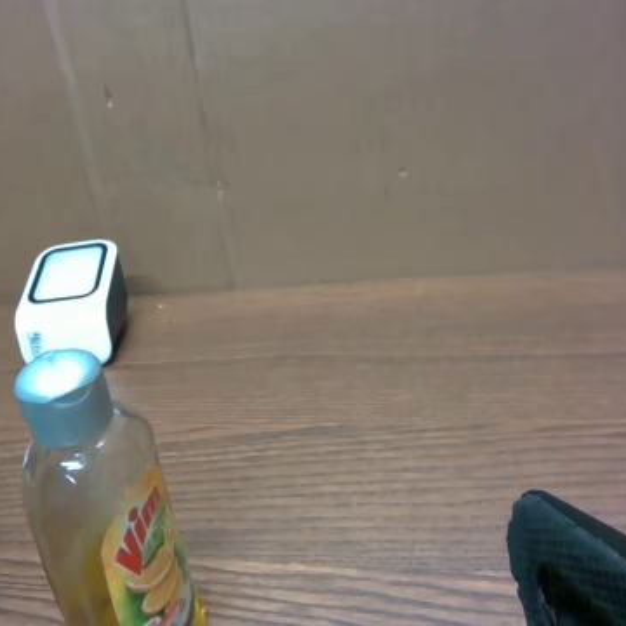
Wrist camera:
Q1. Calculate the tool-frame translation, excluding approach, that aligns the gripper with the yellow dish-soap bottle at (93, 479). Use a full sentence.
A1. The sideways and vertical offset from the gripper's axis to the yellow dish-soap bottle at (93, 479) is 6 centimetres left and 7 centimetres down.

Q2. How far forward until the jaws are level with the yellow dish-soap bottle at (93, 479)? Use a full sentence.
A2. For the fingertips to be even with the yellow dish-soap bottle at (93, 479), the arm must advance 9 centimetres.

